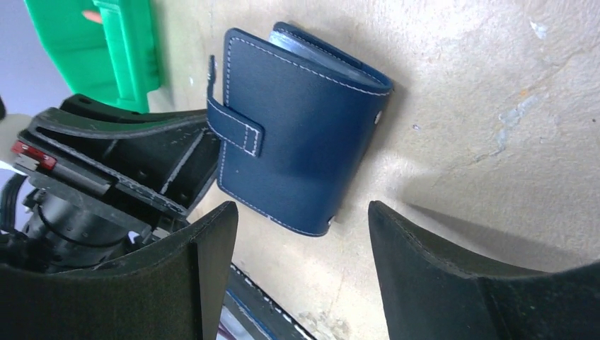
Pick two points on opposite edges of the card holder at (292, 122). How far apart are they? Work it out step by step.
True size ≈ 10.3 cm
Opposite edges: (242, 203), (318, 39)
Size in the image = √((318 - 242)² + (203 - 39)²) = 181 px
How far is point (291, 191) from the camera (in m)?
0.17
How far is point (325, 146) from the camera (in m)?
0.14
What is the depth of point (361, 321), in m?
0.22
